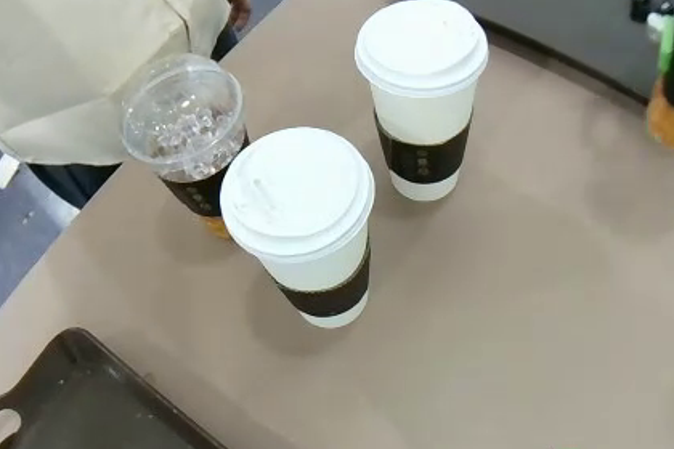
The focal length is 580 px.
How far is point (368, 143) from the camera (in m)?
0.53
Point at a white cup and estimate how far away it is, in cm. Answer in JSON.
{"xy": [421, 48], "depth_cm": 35.0}
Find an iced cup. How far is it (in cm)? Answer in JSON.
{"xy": [185, 105], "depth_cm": 37.6}
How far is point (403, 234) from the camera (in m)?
0.49
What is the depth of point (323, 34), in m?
0.60
